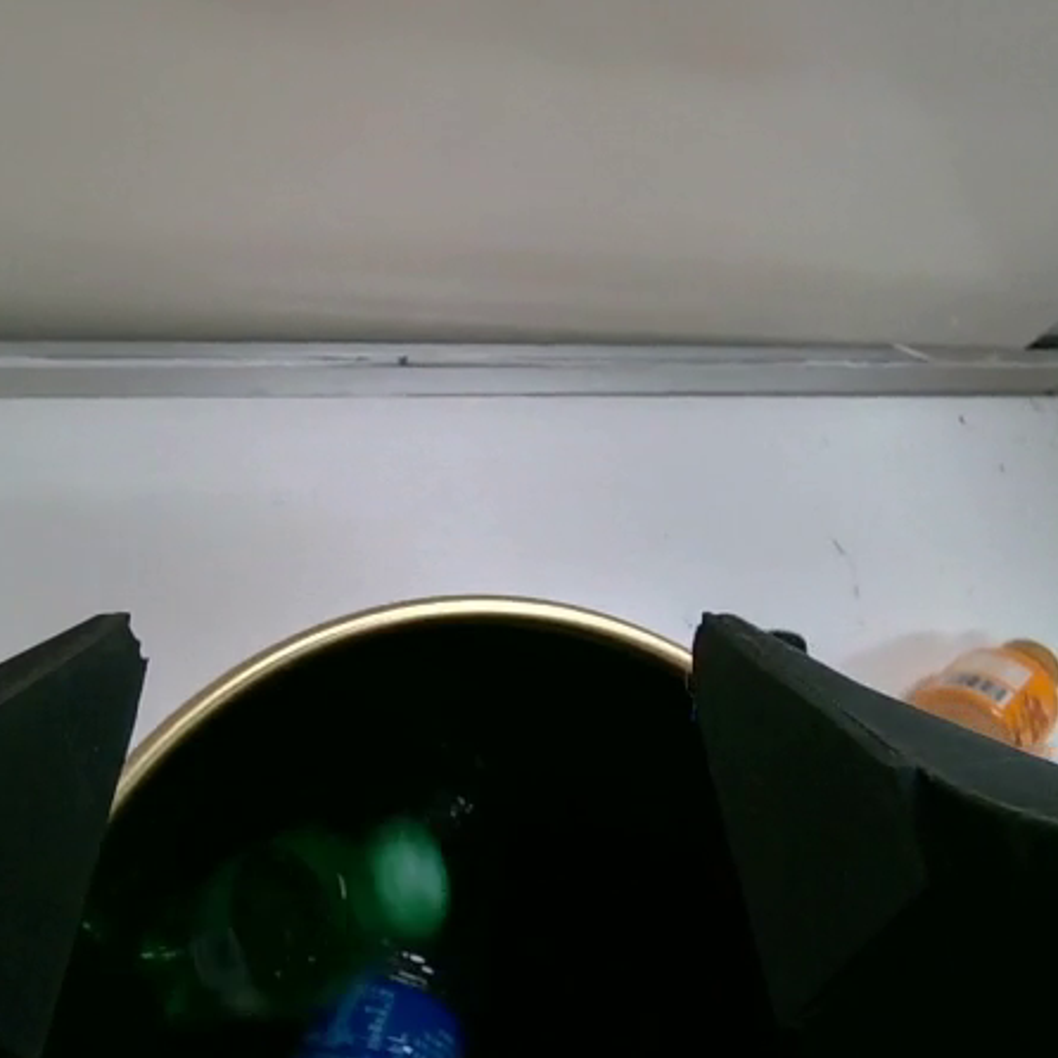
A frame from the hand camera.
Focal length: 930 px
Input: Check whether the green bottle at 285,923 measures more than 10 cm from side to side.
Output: no
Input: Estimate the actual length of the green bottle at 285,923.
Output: around 11.6 cm
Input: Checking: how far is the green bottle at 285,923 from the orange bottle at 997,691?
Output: around 40.3 cm
